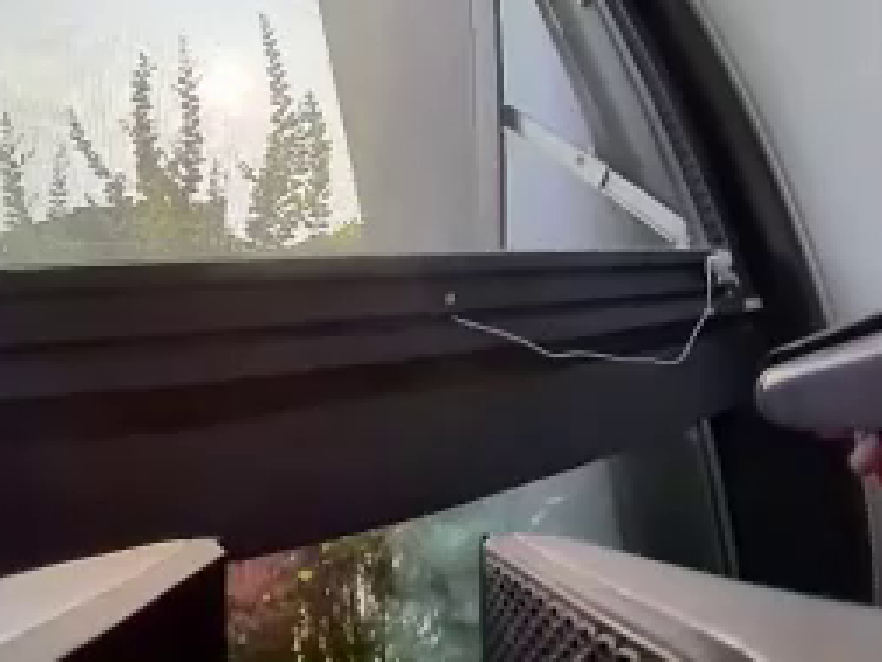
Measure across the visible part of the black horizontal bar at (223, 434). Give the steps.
Real span: about 12.3 cm
Endpoints: (215, 266), (229, 546)
Apparent span = sqrt((229 - 215)^2 + (546 - 266)^2) = 280 px
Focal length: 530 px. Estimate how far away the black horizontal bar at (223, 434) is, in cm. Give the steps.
Depth = focal length * real span / apparent span = 530 * 12.3 / 280 = 23.3 cm
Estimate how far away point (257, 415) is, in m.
0.228
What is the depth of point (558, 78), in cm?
63.8
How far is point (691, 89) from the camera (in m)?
0.474
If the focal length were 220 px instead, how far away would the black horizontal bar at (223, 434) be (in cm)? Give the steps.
Depth = focal length * real span / apparent span = 220 * 12.3 / 280 = 9.7 cm
